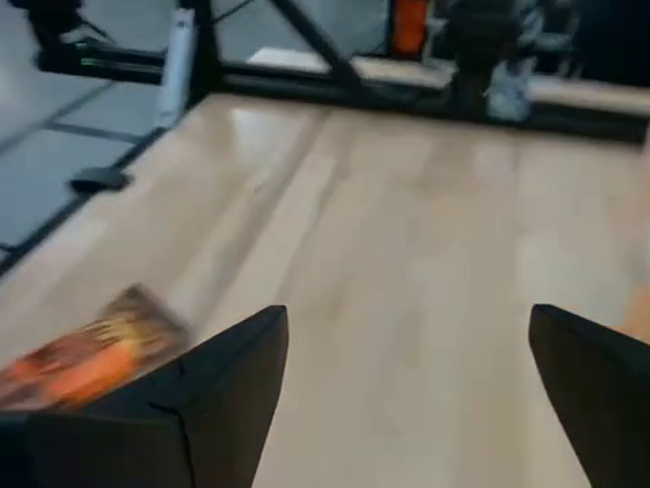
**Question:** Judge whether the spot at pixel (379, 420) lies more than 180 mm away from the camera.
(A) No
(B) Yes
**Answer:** (B) Yes

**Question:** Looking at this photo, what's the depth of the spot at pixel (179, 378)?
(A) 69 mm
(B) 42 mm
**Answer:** (A) 69 mm

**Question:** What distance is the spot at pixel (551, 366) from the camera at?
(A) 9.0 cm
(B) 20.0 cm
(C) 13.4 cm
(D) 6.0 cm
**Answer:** (A) 9.0 cm

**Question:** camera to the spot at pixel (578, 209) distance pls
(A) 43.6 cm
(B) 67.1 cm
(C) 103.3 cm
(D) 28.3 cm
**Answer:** (A) 43.6 cm

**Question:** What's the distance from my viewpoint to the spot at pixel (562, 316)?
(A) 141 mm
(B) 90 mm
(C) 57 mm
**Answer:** (B) 90 mm

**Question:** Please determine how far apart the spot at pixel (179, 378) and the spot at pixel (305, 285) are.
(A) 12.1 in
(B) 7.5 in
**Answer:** (A) 12.1 in

